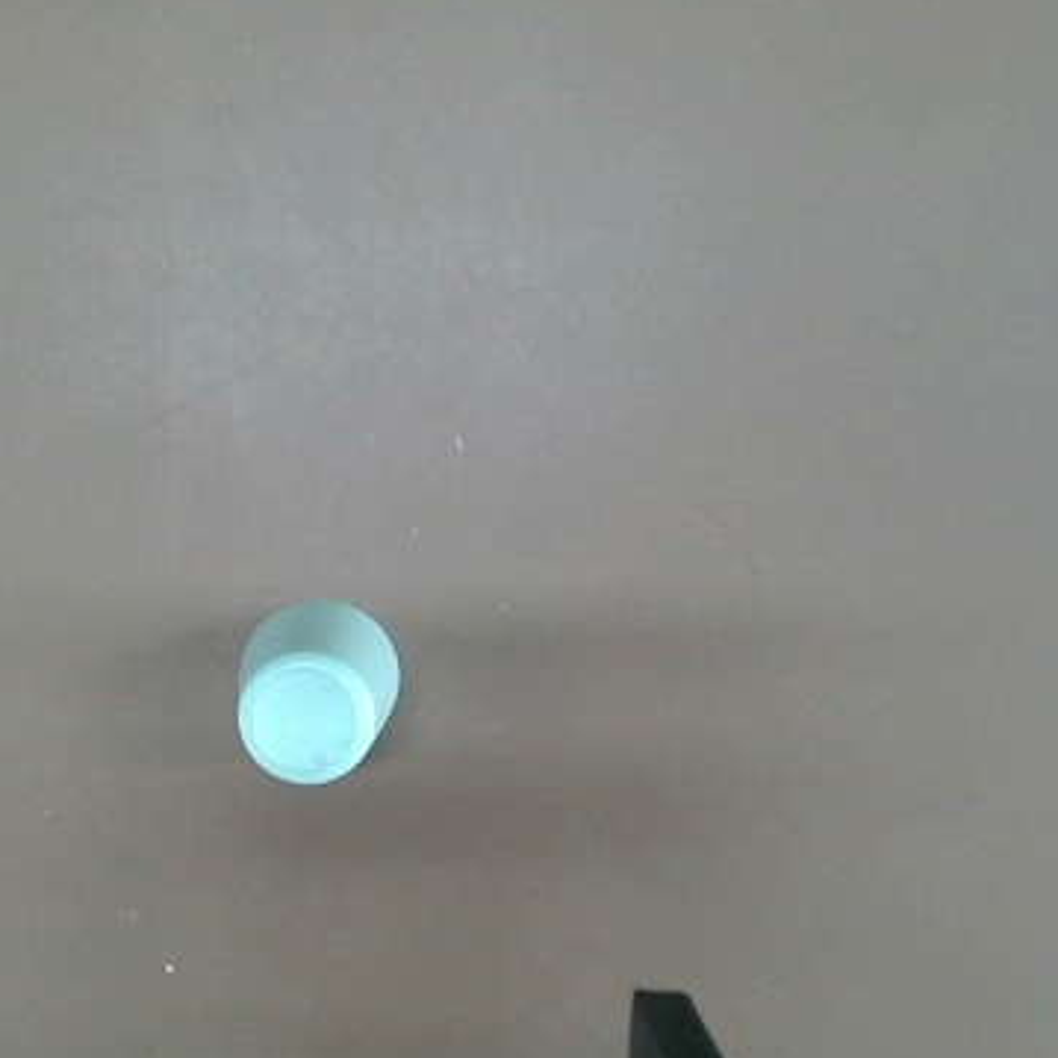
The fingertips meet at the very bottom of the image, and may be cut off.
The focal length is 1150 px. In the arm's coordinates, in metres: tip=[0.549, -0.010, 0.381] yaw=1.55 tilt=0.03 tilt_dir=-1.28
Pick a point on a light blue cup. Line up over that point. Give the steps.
Light blue cup: pixel (319, 685)
Where the gripper would land: (371, 637)
Error right in the image ≈ -0.019 m
Error up in the image ≈ -0.009 m
Image right, in the arm's axes = (cos(yaw), sin(yaw)) = (cos(1.55), sin(1.55)) = (0.021, 1.000)
Image up, in the arm's axes = (-sin(yaw), cos(yaw)) = (-1.000, 0.021)
Move = error right · image right + error up · image up = -0.019 · (0.021, 1.000) + (-0.009) · (-1.000, 0.021) = (0.009, -0.019) m
New position = tip + move = (0.549, -0.010) + (0.009, -0.019) = (0.558, -0.029) m
Distance to move = √(0.009² + (-0.019)²) = 0.021 m
Lined up to begin with (within 0.02 m)? 0.021 ≥ 0.02, so no
